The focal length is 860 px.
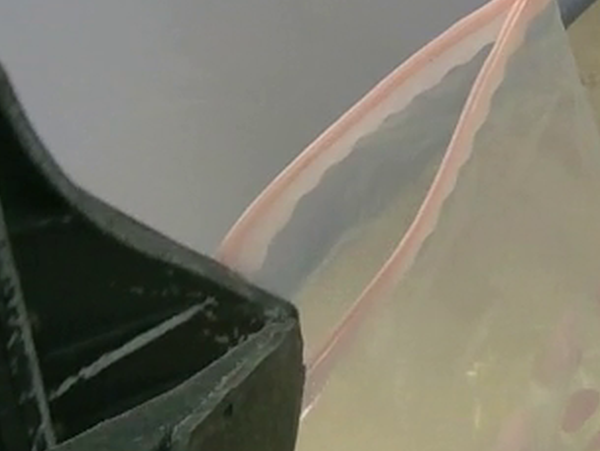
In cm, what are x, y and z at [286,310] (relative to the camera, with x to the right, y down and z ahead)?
(-0.3, 2.5, 26.0)

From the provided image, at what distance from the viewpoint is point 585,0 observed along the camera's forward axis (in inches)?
31.57

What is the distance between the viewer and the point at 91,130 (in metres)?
0.605

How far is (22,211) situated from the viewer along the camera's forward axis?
20.3 cm

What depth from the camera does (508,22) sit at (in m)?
0.237

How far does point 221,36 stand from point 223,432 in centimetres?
54.0

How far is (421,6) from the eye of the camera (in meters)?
0.703

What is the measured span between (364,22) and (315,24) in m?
0.045

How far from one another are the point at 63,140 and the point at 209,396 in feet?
1.687

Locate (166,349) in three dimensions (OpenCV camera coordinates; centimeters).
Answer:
(-3.3, 3.2, 23.6)

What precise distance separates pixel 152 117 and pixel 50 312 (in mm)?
420

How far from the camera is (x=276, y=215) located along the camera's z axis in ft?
0.830

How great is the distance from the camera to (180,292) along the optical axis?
23.5 cm

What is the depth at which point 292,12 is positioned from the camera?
642 millimetres

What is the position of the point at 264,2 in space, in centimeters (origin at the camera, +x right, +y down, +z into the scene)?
(-2.3, -16.0, 62.8)

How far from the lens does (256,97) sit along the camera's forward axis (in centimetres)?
65.9
